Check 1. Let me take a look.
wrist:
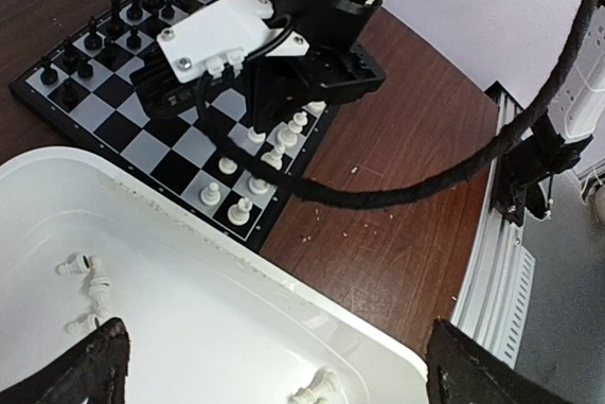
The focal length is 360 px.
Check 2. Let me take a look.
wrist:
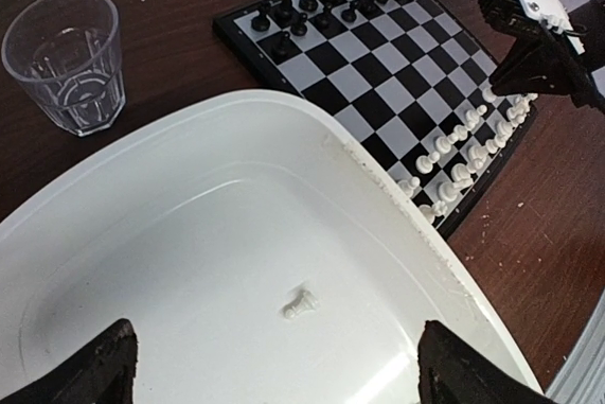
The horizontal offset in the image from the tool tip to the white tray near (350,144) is 4.2 centimetres right.
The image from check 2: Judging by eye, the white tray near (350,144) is 20.7 centimetres from the camera.
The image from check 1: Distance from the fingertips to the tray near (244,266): 11.9 centimetres.
